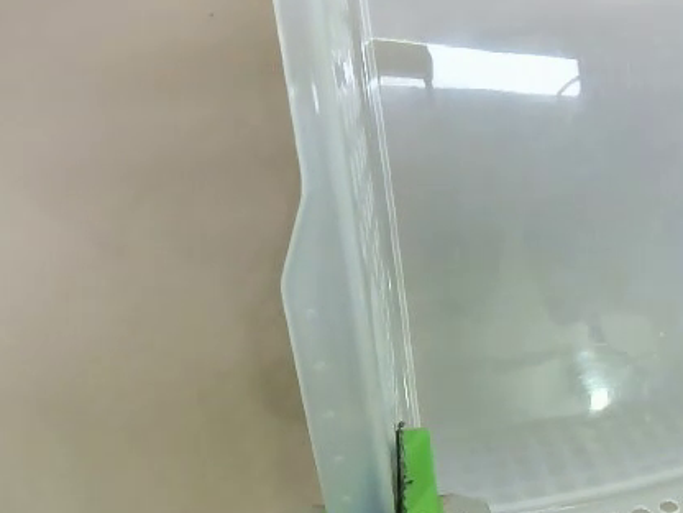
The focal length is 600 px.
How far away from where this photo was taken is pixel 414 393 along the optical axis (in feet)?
0.644

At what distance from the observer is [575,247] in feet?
0.589

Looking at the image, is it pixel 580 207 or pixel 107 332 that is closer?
pixel 580 207

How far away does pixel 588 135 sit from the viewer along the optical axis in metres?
0.170

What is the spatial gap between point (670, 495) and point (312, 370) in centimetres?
17.6

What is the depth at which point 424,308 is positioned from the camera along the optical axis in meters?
0.188

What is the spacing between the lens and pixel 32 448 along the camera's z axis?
223mm

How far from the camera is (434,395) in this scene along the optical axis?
7.74 inches

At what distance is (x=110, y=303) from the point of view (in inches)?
7.89

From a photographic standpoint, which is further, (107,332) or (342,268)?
(107,332)

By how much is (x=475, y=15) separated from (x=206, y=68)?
0.083 metres

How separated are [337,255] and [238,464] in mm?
148

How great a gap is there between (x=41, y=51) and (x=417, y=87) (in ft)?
0.415

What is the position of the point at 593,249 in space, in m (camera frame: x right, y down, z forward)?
(0.081, -0.003, 0.179)

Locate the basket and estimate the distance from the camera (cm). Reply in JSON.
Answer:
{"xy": [334, 291], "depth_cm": 9.7}

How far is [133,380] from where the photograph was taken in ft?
0.685

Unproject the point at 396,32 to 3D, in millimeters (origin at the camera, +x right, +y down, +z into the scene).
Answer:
(16, -66, 165)

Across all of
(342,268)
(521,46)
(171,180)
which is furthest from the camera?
(171,180)
